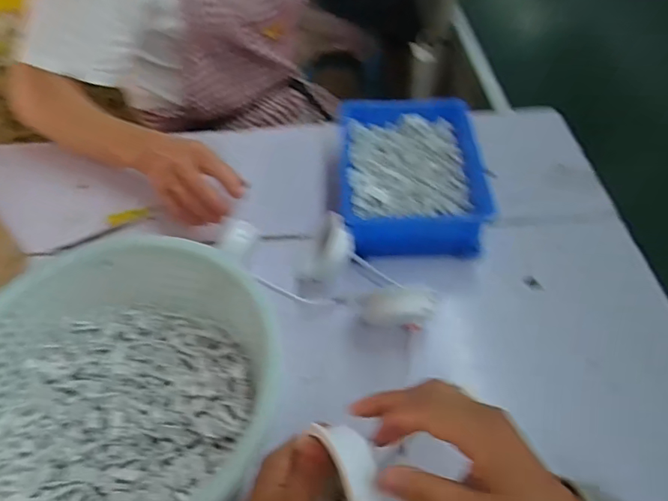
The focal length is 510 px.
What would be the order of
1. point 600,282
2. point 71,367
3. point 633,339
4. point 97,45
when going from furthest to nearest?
point 97,45, point 600,282, point 633,339, point 71,367

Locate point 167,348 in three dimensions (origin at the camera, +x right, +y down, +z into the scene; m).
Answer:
(-0.144, 0.085, 0.443)

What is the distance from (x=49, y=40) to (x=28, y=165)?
16.9 centimetres

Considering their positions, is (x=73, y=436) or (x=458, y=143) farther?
(x=458, y=143)

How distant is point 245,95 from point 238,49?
86mm

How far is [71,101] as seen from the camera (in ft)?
2.049

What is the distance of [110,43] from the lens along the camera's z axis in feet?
2.240

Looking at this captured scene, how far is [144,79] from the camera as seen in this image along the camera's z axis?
79.3 centimetres

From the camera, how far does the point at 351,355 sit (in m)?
0.477

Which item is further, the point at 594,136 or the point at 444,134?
the point at 594,136

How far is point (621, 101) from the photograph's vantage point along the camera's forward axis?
0.770 m

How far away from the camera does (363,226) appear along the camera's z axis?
0.522 meters

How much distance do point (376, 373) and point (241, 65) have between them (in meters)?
0.521

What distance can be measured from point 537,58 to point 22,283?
0.937 m

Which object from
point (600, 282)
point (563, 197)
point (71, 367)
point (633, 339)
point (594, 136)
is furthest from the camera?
point (594, 136)

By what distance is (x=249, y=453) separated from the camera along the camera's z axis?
1.052ft

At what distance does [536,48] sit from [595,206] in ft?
1.725

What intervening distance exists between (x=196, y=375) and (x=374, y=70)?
154.2 centimetres

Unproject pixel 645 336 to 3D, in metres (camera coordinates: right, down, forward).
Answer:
(0.296, 0.082, 0.486)

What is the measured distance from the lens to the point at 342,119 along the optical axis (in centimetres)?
63.1

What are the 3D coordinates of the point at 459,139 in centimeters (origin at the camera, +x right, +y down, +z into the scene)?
(14.5, -12.8, 59.4)

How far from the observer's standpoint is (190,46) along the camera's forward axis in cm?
71.4
